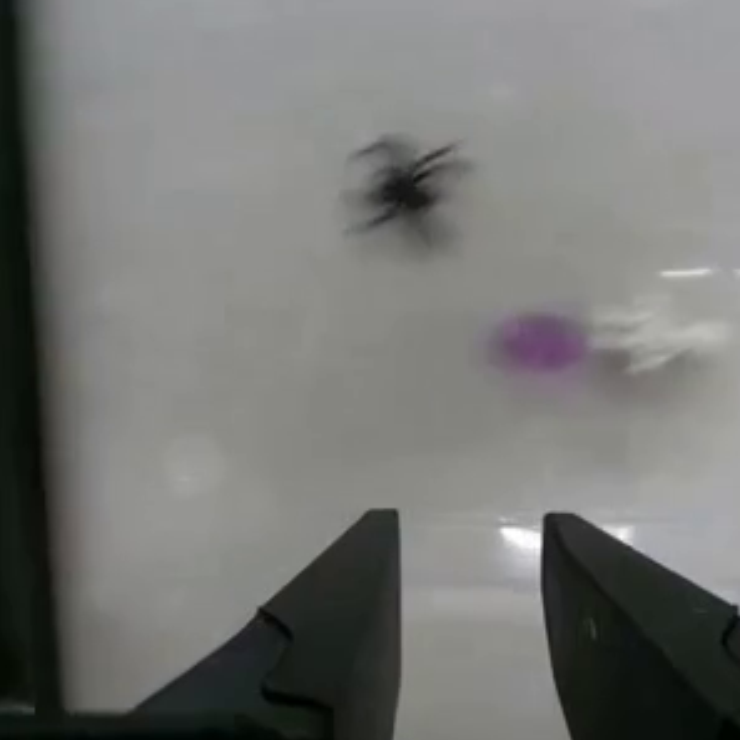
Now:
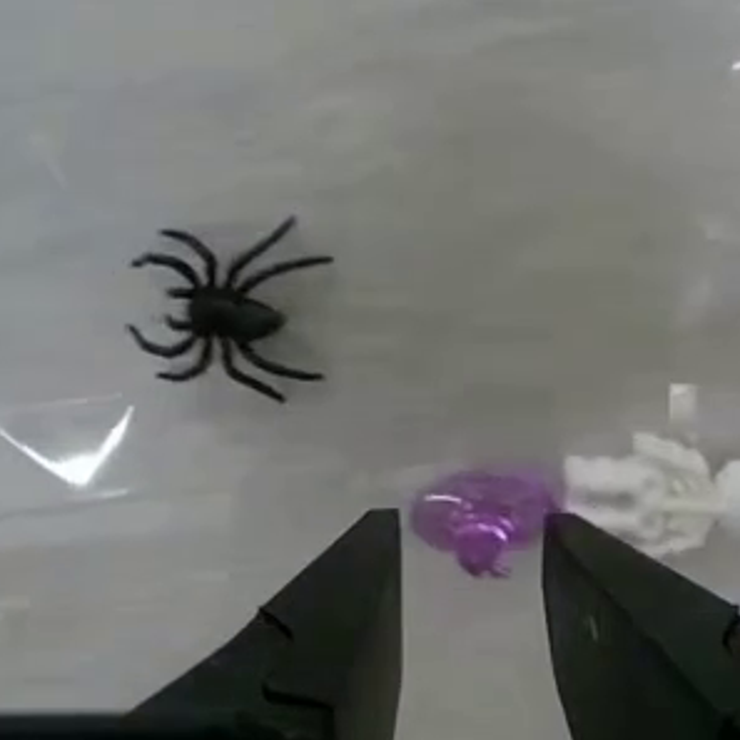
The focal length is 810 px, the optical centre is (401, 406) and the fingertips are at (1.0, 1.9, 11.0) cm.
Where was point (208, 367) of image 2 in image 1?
[383, 225]
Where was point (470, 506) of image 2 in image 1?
[528, 332]
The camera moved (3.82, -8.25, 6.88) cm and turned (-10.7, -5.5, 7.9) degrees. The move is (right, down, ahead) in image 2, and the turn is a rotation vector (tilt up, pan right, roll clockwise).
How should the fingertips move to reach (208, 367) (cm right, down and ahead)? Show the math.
Match in image 1: (383, 225)
Lens distortion: small
Without the rotation = (383, 225) rotated by (10.7, 5.5, -7.9) degrees = (425, 56)
Disparity in y = 56 - 367 = -311 px
Pixels from centre = 56 - 406 = -350 px
Depth = (focal length * move down - pixels from centre * move ahead) / disparity = (810 * (-8.25) - (-350) * 6.88) / (-311) = (-6682.5 - (-2408)) / (-311) = -4274.5 / (-311) = 13.7 cm
Right of the camera = (x - centre x) * depth / focal length = (208 - 401) * 13.7 / 810 = -3.3 cm
Down from the camera = (y - centre y) * depth / focal length = (367 - 406) * 13.7 / 810 = -0.7 cm
Offset = (right, down, depth) - fingertips = (-3.3, -0.7, 13.7) - (1.0, 1.9, 11.0) = (-4.3, -2.6, 2.7) cm
Between the fingers? no
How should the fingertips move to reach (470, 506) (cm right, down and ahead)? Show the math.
Match in image 1: (528, 332)
Lens distortion: small
Without the rotation = (528, 332) rotated by (10.7, 5.5, -7.9) degrees = (593, 149)
Disparity in y = 149 - 506 = -357 px
Pixels from centre = 149 - 406 = -257 px
Depth = (focal length * move down - pixels from centre * move ahead) / disparity = (810 * (-8.25) - (-257) * 6.88) / (-357) = (-6682.5 - (-1768.16)) / (-357) = -4914.34 / (-357) = 13.8 cm
Right of the camera = (x - centre x) * depth / focal length = (470 - 401) * 13.8 / 810 = 1.2 cm
Down from the camera = (y - centre y) * depth / focal length = (506 - 406) * 13.8 / 810 = 1.7 cm
Offset = (right, down, depth) - fingertips = (1.2, 1.7, 13.8) - (1.0, 1.9, 11.0) = (0.2, -0.2, 2.8) cm
Between the fingers? no
